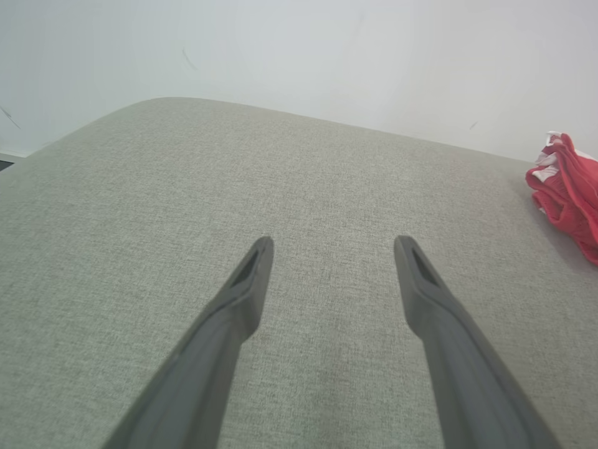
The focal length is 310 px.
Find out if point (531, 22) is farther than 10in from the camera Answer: yes
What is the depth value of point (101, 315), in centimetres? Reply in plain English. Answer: The depth of point (101, 315) is 18.2cm.
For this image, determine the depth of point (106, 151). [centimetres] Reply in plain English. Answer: Relative to the camera, point (106, 151) sits at a depth of 32.2cm.
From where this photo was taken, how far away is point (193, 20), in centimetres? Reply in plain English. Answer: From the viewpoint of this photo, point (193, 20) is 57.5cm away.
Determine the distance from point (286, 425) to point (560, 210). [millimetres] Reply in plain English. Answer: The actual distance between point (286, 425) and point (560, 210) is close to 302mm.
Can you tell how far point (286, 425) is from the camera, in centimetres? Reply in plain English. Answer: The camera sees point (286, 425) at a depth of 14.6cm.
